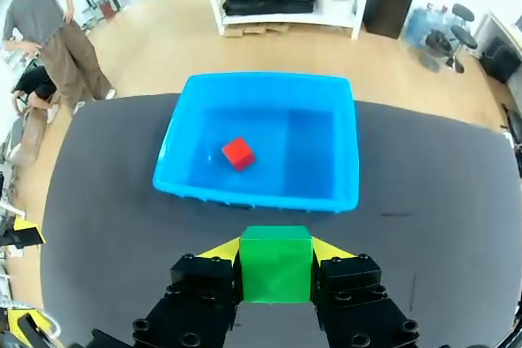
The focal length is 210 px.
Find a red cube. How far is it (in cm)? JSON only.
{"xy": [238, 152], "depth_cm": 26.3}
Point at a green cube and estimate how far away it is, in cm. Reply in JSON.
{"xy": [276, 267], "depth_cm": 9.2}
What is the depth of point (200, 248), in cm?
24.9
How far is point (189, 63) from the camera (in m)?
1.410
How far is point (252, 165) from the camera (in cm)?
28.9
